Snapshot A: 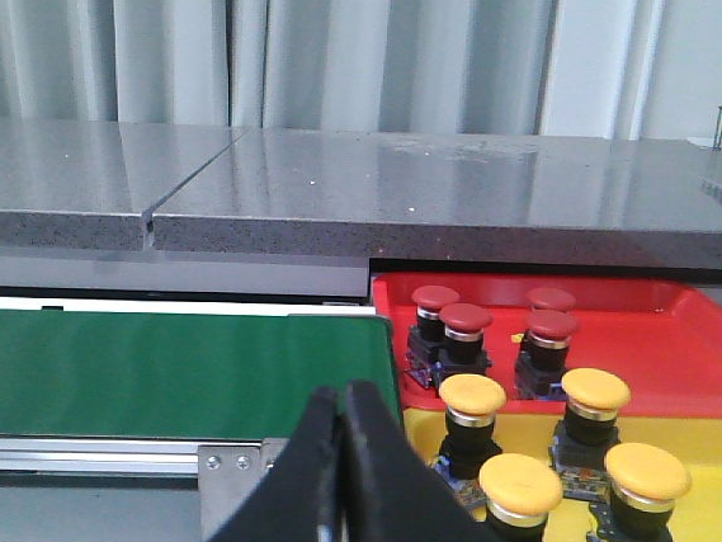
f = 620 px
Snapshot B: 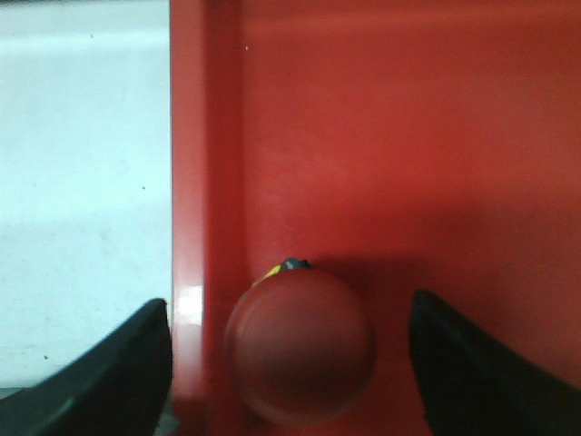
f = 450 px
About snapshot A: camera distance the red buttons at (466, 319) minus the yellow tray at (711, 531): 3.1 in.
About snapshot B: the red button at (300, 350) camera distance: 4.2 in.
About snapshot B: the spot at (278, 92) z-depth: 7.7 in.
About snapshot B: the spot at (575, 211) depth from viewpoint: 7.2 in.
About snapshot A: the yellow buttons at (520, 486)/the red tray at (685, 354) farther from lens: The red tray.
